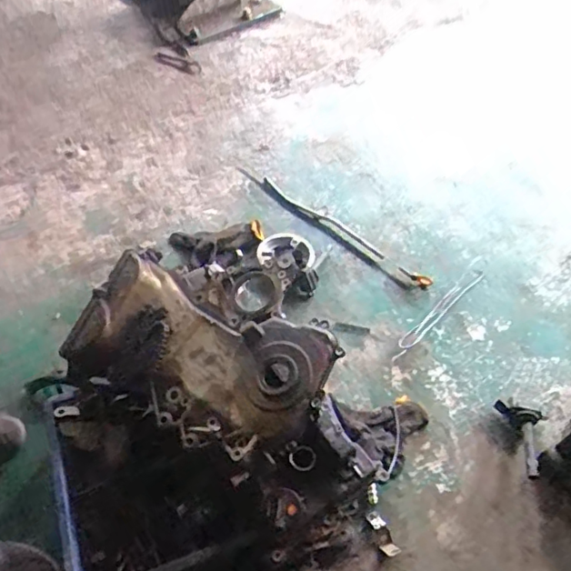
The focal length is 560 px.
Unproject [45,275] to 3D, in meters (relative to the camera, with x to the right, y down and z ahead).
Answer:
(-0.501, -0.022, 1.168)

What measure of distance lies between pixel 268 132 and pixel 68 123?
0.524 m

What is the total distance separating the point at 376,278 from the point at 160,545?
2.047 feet

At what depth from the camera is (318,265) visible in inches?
46.16

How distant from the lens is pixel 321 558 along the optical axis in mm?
840

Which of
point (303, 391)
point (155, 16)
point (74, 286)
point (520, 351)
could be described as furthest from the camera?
point (155, 16)

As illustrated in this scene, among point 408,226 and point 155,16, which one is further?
point 155,16

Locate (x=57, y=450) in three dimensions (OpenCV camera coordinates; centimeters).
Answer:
(-34.4, 24.9, 84.4)

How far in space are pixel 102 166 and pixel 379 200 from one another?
0.671 metres

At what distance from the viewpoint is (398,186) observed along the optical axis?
126.7 centimetres

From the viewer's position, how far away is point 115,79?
5.191ft

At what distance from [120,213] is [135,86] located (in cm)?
47.4

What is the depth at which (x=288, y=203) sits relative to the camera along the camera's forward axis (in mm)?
1292

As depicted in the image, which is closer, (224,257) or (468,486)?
(468,486)

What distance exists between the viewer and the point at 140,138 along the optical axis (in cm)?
144.1

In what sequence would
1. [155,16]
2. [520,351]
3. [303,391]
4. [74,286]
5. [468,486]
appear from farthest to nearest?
1. [155,16]
2. [74,286]
3. [520,351]
4. [468,486]
5. [303,391]

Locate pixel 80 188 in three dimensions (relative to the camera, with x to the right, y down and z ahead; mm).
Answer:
(-482, -227, 1312)

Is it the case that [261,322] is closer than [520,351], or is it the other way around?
[261,322]

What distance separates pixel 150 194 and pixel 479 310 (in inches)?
31.03

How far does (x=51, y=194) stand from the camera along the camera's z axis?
130.5cm

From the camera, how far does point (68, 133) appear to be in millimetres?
1433

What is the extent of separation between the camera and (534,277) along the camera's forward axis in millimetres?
1159

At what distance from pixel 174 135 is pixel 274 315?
818 millimetres
